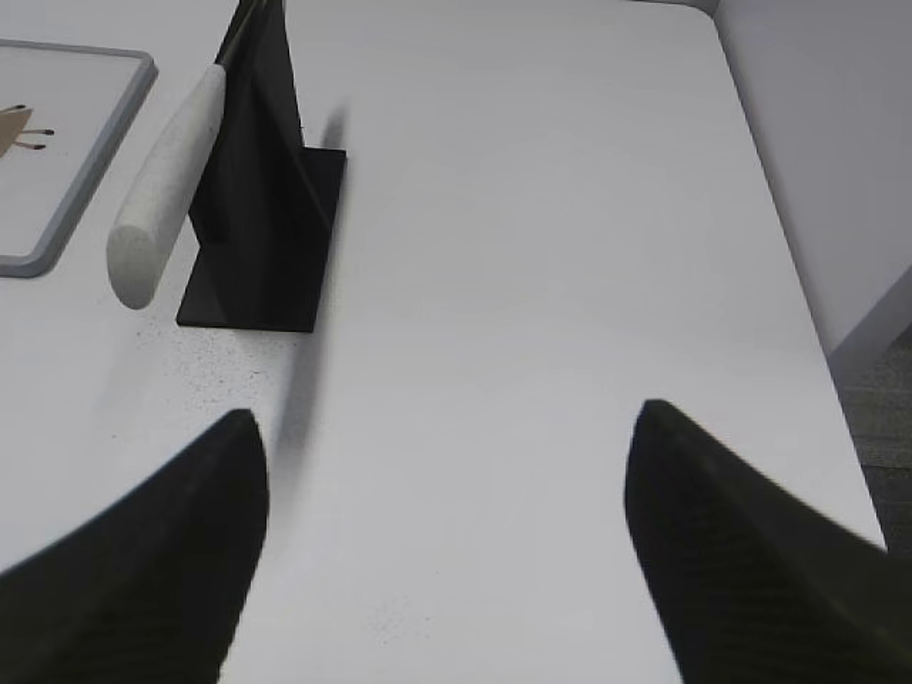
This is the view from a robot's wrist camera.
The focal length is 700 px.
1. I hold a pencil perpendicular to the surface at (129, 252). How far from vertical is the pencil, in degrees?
50 deg
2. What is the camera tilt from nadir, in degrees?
34 deg
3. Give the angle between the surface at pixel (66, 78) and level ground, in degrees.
0 deg
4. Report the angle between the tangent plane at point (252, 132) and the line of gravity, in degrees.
1 deg
